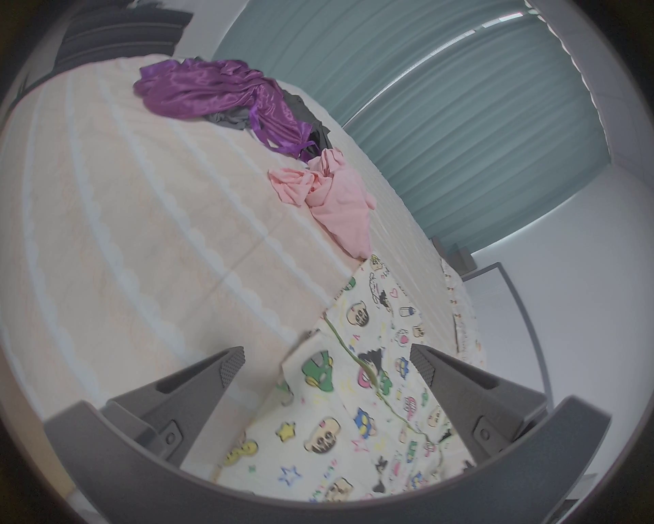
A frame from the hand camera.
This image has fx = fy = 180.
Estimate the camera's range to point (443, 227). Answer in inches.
57.2 inches
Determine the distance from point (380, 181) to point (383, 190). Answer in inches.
5.5 inches
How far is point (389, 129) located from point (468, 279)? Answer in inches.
54.5 inches
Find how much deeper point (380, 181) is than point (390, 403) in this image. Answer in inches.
26.9 inches
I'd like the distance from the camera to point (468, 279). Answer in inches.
49.3 inches
